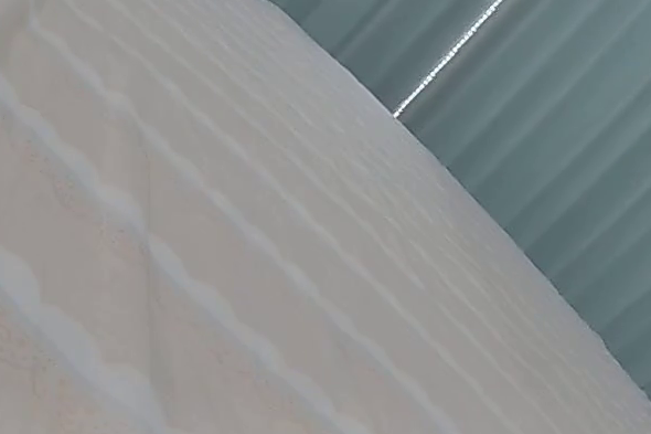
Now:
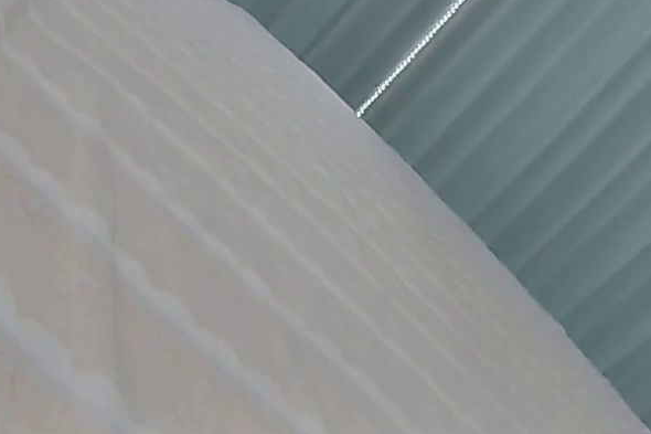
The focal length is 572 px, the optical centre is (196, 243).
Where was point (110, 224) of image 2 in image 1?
[145, 209]
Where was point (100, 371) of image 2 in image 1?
[133, 368]
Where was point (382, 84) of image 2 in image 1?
[417, 87]
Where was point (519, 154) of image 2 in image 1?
[555, 159]
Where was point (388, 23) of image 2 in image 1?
[423, 25]
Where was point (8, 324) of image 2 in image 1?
[30, 311]
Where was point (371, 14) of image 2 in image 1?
[405, 16]
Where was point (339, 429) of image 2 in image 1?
out of view
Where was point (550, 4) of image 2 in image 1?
[587, 7]
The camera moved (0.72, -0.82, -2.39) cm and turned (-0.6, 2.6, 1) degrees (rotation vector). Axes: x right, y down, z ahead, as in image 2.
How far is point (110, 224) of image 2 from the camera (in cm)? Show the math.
Same point in image 1: (145, 209)
Lens distortion: small
With the camera's turn undone = (145, 209) rotated by (0.6, -2.6, -1) degrees = (118, 204)
Parallax in y = 204 − 224 = -20 px
Pixels from centre = 204 − 243 = -39 px
Depth = (focal length × move down − pixels from centre × move ahead) ÷ parallax = (572 × (-0.82) − (-39) × (-2.39)) ÷ (-20) = (-469.04 − 93.21) ÷ (-20) = -562.25 ÷ (-20) = 28.1 cm
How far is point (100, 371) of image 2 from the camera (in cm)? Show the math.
Same point in image 1: (133, 368)
Lens distortion: small
With the camera's turn undone = (133, 368) rotated by (0.6, -2.6, -1) degrees = (109, 364)
Parallax in x = 109 − 100 = 9 px, too small to triangulate
Depth by eye ≈ 20.9 cm
